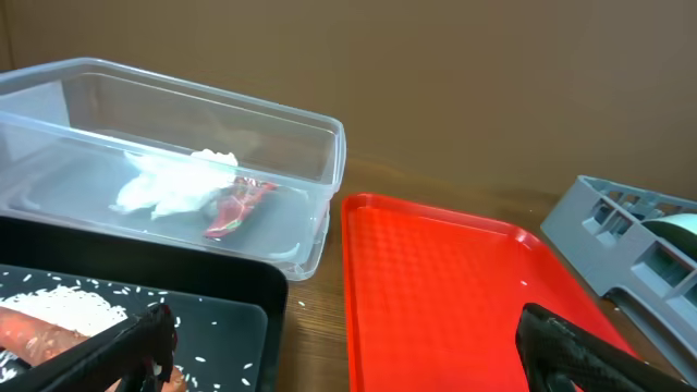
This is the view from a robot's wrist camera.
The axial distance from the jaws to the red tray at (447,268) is 26.5 cm.
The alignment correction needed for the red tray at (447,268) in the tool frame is 11.5 cm right and 18.5 cm down.
